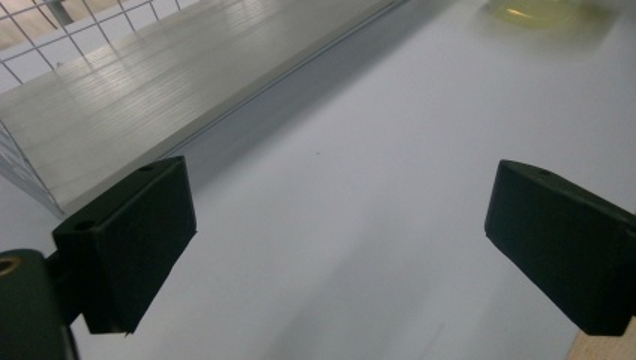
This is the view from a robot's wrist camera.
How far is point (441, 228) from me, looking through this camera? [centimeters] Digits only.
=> 18.0
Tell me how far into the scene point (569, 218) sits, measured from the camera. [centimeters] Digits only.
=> 6.9
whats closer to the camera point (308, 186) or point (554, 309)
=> point (554, 309)
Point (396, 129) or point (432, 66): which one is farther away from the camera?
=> point (432, 66)
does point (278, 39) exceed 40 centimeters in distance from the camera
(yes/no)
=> No.
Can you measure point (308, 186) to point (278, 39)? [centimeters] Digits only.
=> 15.0
